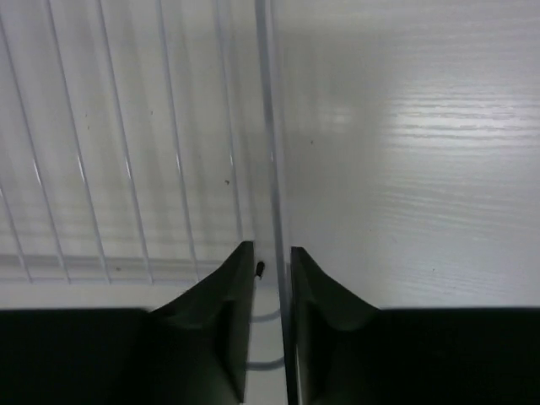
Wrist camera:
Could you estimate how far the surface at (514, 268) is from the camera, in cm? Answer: 17.2 cm
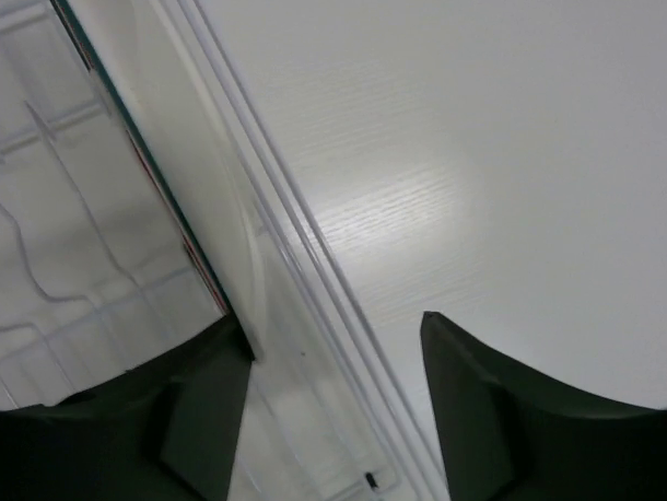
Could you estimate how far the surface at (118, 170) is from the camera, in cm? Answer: 27.0 cm
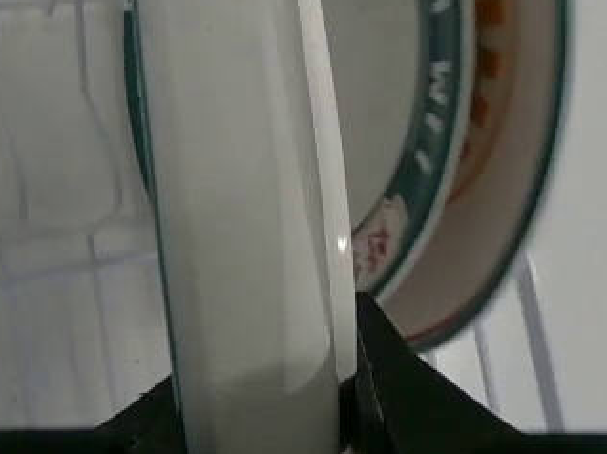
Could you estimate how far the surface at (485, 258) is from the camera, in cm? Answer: 17.1 cm
